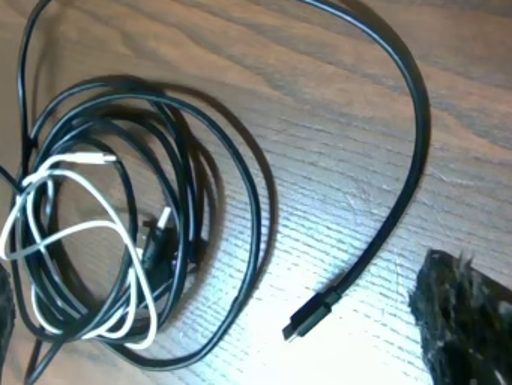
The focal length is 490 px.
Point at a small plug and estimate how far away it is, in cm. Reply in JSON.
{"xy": [310, 315], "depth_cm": 20.2}
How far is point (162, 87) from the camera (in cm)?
26.5
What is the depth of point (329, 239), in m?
0.22
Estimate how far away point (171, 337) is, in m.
0.27
